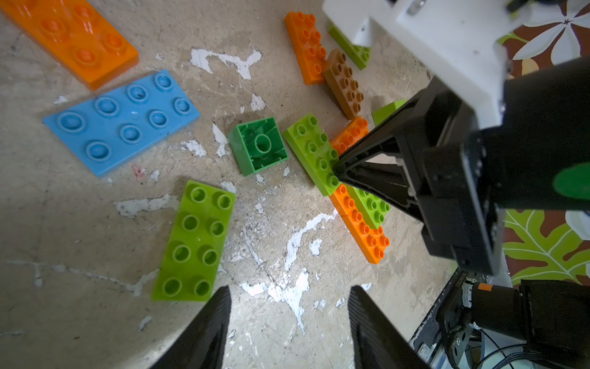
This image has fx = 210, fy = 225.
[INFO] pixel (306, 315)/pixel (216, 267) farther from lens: pixel (306, 315)
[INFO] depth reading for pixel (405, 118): 11.6 cm
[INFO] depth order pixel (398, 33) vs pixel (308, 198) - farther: pixel (308, 198)
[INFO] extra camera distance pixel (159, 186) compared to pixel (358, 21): 3.3 cm
